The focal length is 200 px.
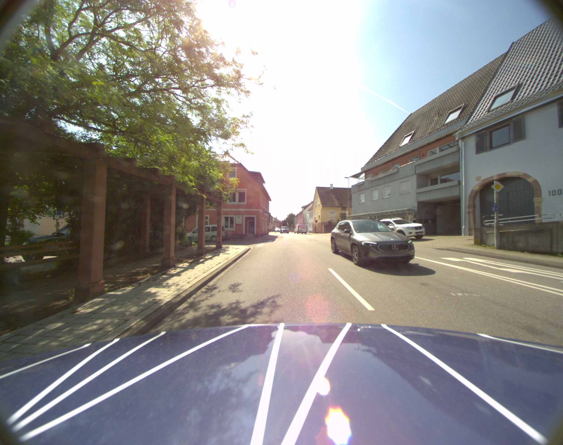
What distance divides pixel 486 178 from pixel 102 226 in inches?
842

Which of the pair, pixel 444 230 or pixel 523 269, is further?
pixel 444 230

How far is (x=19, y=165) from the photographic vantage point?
4720 millimetres

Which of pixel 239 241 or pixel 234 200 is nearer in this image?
pixel 239 241

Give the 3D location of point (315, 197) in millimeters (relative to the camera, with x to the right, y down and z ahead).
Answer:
(7723, -6348, 46028)

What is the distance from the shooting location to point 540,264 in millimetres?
7346

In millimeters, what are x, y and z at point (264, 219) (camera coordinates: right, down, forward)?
(-2394, -681, 26612)

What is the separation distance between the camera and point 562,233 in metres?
7.74

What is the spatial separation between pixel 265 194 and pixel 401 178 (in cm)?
1579

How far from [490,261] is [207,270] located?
11.4m

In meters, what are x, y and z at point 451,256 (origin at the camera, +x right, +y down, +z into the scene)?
(7.95, 1.49, 9.28)

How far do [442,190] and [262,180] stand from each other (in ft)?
67.6

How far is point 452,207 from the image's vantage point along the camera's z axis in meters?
19.4

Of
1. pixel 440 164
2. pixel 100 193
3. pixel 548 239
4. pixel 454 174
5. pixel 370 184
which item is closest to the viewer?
pixel 100 193

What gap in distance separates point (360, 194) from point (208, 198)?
2258 centimetres

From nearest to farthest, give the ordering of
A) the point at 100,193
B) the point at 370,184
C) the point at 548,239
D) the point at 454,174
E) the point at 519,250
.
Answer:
1. the point at 100,193
2. the point at 548,239
3. the point at 519,250
4. the point at 454,174
5. the point at 370,184

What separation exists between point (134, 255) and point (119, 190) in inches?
107

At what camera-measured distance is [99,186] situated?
18.2ft

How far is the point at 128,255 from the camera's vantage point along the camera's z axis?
809 centimetres

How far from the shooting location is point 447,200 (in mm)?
17203

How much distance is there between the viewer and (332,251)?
9698mm

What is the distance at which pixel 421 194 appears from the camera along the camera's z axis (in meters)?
18.1

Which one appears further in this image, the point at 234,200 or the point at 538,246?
the point at 234,200
